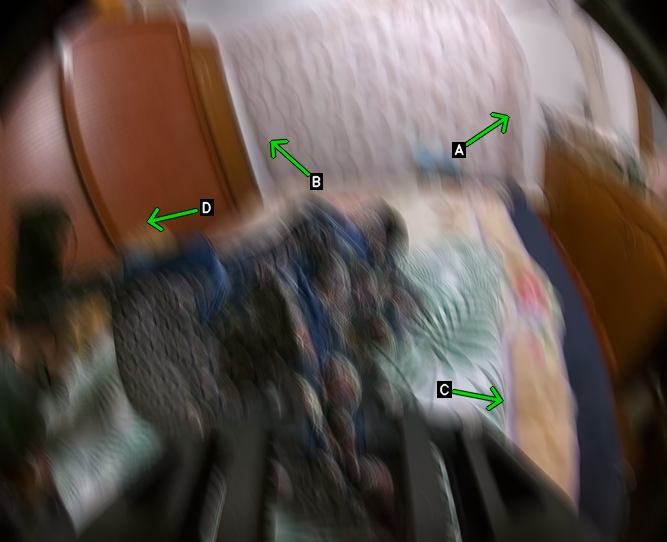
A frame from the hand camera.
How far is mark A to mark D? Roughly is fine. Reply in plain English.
Around 219 cm.
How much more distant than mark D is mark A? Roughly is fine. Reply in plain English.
Around 37 cm deeper.
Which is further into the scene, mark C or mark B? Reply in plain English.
mark B
